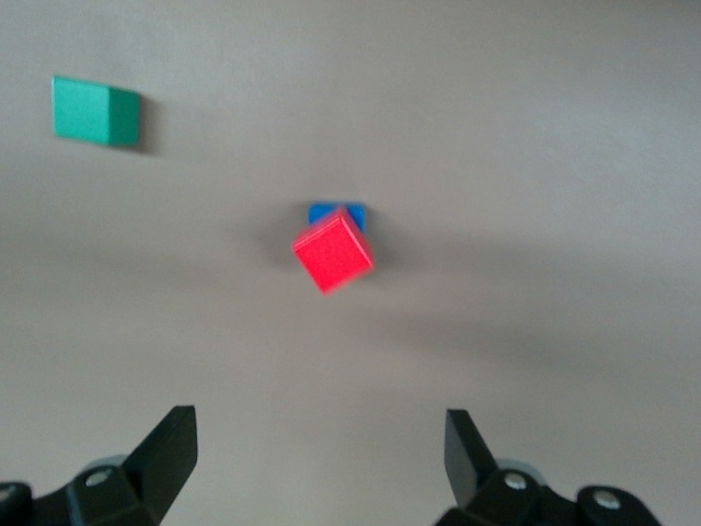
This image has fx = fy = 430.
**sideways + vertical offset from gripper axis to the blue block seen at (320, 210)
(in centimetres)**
1.7 cm left, then 8.2 cm up

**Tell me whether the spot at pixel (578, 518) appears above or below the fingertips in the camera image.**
below

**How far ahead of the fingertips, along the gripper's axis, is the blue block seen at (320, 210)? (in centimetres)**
around 23.1 cm

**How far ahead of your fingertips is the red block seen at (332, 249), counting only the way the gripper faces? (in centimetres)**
around 18.0 cm

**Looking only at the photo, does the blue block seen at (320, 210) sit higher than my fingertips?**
yes

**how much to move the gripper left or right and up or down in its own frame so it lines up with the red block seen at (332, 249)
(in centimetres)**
0.4 cm left, then 5.1 cm up

